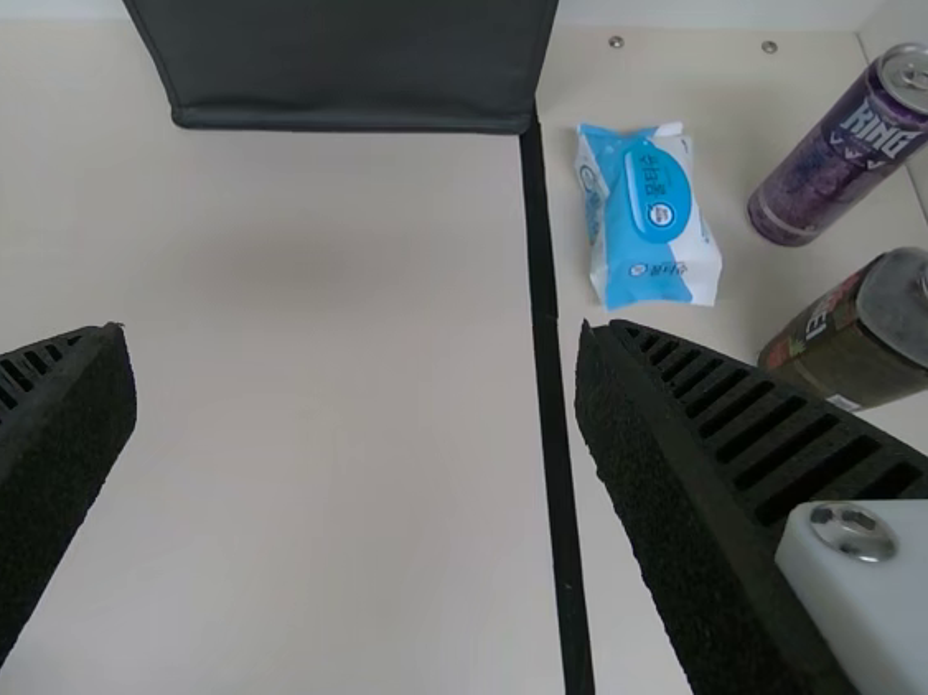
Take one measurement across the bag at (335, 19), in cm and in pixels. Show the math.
Actual size ≈ 29.1 cm
Opposite edges: (132, 19), (553, 19)
Apparent size = 553 - 132 = 421 px
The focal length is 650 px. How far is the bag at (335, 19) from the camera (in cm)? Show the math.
Depth = focal length · actual size / apparent size = 650 · 29.1 / 421 = 44.9 cm
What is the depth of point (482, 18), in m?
0.441
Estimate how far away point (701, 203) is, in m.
0.516
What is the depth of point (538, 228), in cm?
50.5
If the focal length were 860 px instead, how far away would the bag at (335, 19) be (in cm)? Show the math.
Depth = focal length · actual size / apparent size = 860 · 29.1 / 421 = 59.4 cm
